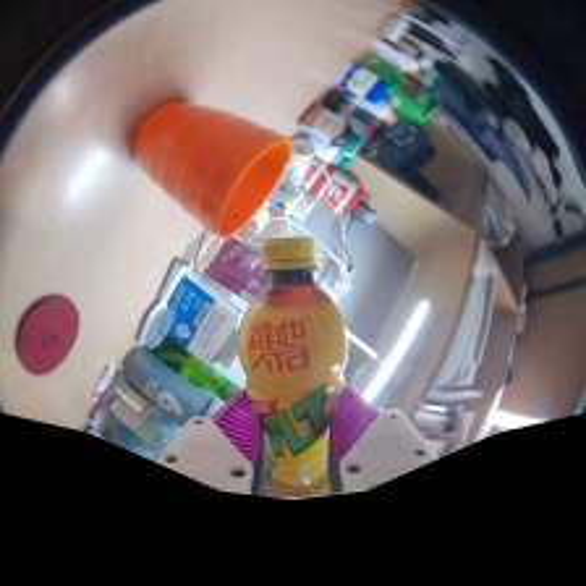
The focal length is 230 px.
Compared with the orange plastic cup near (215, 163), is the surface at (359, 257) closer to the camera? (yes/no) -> No.
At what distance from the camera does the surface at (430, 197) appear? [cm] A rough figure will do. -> 76 centimeters.
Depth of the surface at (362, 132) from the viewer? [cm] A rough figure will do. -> 40 centimeters.
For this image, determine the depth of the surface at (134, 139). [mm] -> 97 millimeters.
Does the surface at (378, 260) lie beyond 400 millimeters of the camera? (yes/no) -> Yes.
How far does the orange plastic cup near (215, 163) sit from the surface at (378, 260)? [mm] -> 761 millimeters.
